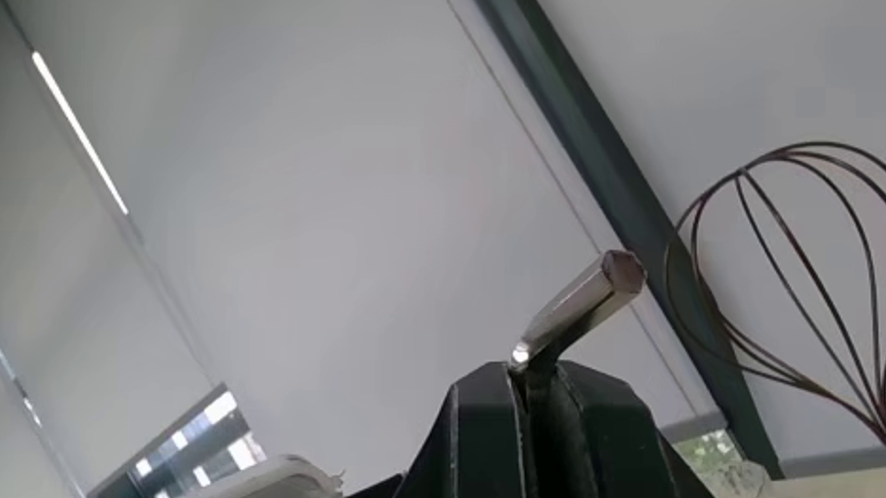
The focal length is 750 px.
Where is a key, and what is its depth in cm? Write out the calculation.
Location: (580, 309)
Edge pixels: (511, 357), (637, 261)
Span in pixels = √((637 − 511)² + (357 − 261)²) = 158 px
Physical span ≈ 1.9 cm
Depth = focal length × physical span / span in pixels = 750 × 1.9 / 158 = 9.0 cm
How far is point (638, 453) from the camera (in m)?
0.07
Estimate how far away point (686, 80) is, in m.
0.85
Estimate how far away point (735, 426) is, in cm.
105.1
